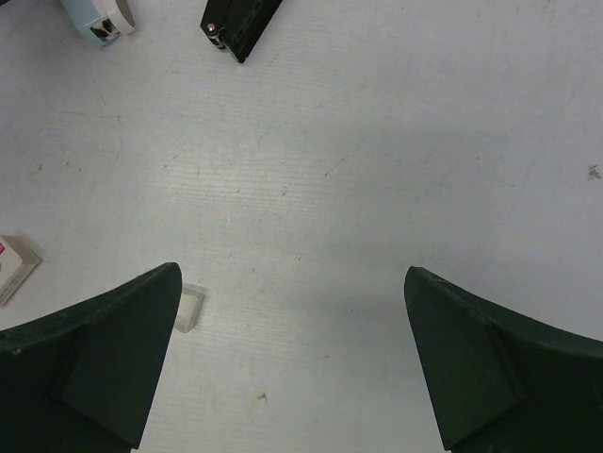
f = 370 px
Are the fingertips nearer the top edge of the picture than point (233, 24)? Nope
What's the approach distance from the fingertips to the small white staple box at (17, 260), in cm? 8.1 cm
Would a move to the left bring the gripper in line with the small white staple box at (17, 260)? Yep
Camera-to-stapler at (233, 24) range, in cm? 26.8 cm
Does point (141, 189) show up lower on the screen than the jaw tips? Nope
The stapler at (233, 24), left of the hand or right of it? Left
